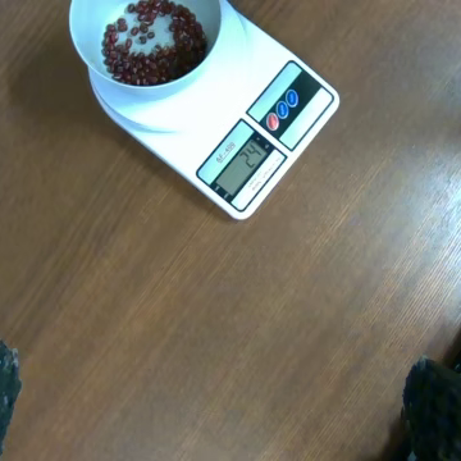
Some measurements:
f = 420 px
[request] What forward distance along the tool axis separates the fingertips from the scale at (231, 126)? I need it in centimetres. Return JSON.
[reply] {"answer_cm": 31.0}
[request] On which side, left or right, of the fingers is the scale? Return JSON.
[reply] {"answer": "right"}
